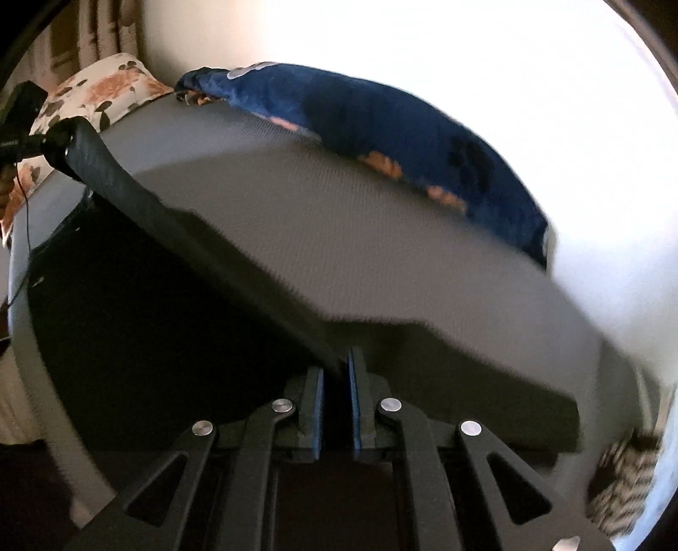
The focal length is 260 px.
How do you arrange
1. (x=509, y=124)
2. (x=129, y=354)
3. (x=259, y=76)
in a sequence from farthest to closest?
(x=259, y=76) > (x=509, y=124) > (x=129, y=354)

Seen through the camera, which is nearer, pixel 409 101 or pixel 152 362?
pixel 152 362

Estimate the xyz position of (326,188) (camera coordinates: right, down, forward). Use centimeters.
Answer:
(-1.3, -13.1, 32.5)

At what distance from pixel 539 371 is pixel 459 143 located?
310mm

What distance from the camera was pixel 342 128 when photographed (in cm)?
32.5

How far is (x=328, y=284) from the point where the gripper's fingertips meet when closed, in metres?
0.135

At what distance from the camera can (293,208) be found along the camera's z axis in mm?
300

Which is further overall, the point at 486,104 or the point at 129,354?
the point at 486,104

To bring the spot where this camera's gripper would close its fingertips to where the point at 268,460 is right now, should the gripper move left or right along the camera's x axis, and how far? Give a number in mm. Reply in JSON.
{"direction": "left", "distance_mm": 19}

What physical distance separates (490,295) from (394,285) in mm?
131

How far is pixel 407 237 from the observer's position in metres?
0.304

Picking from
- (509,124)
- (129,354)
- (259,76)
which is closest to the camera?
(129,354)

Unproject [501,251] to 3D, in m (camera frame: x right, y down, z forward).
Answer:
(0.235, -0.052, 0.320)

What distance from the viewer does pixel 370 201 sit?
0.324 metres

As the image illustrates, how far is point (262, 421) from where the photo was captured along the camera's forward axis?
0.069m

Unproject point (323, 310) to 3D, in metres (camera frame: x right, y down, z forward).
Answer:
(-0.013, 0.021, 0.244)

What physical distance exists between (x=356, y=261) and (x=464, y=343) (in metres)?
0.145

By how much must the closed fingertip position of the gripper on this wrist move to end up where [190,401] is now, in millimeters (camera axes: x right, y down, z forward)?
(-95, 36, 8)

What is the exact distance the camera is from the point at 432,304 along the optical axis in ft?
0.867

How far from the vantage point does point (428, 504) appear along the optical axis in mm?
39

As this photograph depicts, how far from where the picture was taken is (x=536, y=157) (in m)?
0.260

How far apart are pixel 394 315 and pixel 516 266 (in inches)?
8.65

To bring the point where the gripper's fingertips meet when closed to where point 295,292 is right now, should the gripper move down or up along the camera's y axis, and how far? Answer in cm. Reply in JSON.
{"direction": "up", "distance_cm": 3.3}

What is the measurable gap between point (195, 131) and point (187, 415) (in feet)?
1.568

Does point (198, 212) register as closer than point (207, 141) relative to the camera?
Yes

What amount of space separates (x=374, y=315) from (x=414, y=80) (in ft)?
1.142

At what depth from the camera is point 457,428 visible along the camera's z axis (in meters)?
0.065
